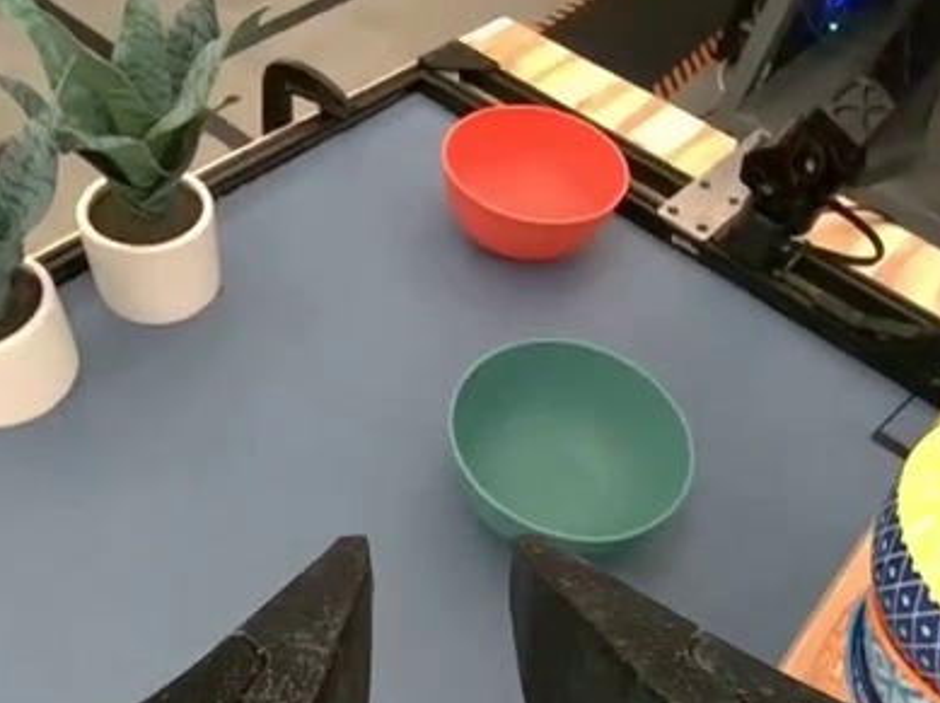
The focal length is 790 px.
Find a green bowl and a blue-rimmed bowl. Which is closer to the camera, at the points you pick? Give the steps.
Green bowl: at (569, 431), depth ≈ 54.2 cm
Blue-rimmed bowl: at (933, 646), depth ≈ 21.1 cm
Compare the depths: 21.1 < 54.2
Closer to the camera: blue-rimmed bowl
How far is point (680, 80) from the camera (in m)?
2.556
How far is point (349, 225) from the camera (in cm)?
67.4
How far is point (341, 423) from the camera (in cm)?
55.4
